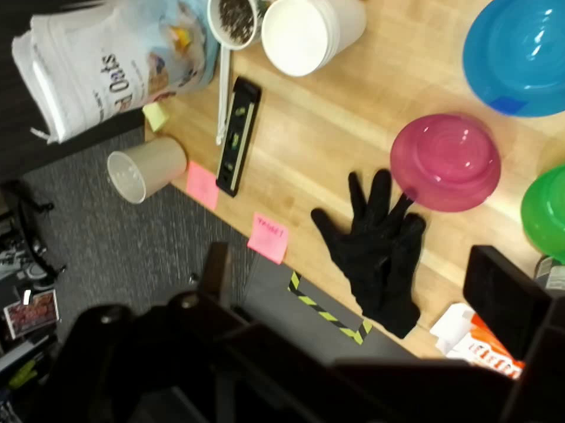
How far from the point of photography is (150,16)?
0.537 m

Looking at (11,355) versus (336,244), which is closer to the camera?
(336,244)

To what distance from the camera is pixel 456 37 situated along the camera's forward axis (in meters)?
0.473

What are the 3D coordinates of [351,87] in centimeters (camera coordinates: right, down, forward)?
(9.0, -16.4, 57.2)

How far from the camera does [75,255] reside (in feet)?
13.323

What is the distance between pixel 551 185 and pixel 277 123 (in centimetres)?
37.1

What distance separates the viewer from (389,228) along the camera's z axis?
0.610 m

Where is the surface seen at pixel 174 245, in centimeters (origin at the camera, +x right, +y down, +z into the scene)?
(-75.3, 23.6, 298.5)

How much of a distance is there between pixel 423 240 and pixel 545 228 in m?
0.157

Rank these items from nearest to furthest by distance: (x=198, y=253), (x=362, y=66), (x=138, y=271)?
1. (x=362, y=66)
2. (x=198, y=253)
3. (x=138, y=271)

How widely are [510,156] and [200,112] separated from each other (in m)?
0.490

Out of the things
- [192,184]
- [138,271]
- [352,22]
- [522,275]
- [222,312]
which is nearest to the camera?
[222,312]

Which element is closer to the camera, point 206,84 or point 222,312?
point 222,312

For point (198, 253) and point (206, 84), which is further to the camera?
point (198, 253)

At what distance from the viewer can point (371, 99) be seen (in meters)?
0.563

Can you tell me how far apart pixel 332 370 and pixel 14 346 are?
19.867 ft

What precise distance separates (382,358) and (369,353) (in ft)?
0.376

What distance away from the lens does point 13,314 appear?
473.9 centimetres

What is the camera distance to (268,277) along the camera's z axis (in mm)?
2704

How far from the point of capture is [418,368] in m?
0.095

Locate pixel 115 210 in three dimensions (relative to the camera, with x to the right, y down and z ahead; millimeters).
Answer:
(-1270, -7, 3236)

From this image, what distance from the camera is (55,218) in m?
3.936

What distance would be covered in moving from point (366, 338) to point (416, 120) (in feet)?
6.896
